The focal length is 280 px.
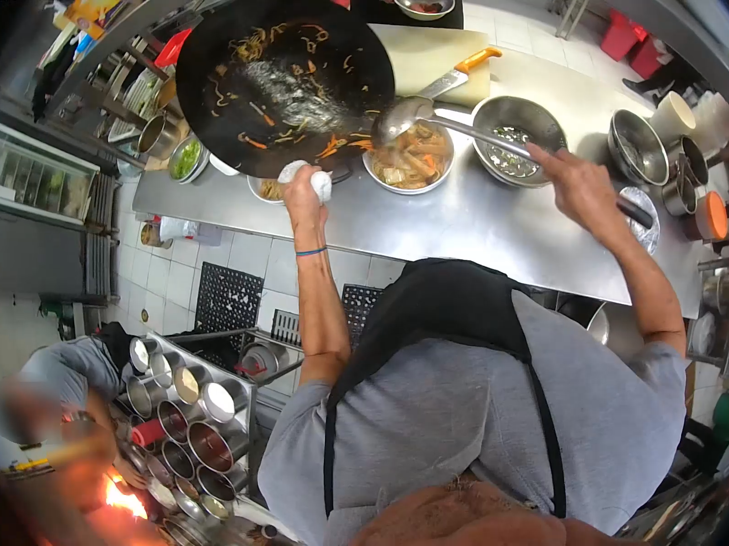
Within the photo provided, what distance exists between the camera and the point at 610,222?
252 mm

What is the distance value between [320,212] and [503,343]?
1.108 feet

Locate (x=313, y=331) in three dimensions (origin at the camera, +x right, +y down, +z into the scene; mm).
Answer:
(-85, 98, 455)

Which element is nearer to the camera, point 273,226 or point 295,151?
point 295,151

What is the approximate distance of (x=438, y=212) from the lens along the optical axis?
59.3cm

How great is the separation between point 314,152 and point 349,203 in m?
0.173

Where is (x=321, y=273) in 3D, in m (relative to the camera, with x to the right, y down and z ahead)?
(-0.071, 0.001, 0.461)

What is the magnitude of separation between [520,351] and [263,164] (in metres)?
0.458

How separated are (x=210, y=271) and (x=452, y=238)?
1.550 m

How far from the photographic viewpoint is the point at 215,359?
4.811 feet

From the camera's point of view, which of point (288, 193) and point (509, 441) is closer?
point (509, 441)

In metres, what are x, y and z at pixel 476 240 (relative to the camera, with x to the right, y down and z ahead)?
(0.240, -0.068, 0.568)

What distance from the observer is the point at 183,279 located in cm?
161.2

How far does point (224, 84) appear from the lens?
1.355 ft

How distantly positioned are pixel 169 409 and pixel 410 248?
0.906 metres

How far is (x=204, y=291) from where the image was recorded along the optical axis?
1.591 m

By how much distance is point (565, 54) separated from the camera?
3.933 feet

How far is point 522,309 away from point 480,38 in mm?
803

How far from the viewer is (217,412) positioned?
2.022 feet

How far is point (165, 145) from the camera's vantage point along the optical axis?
705 millimetres

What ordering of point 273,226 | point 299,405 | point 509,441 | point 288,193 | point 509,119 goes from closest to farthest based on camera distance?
point 509,441, point 299,405, point 288,193, point 509,119, point 273,226

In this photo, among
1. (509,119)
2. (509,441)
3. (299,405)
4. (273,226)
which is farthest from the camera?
(273,226)

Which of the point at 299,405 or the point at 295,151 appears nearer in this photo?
the point at 299,405
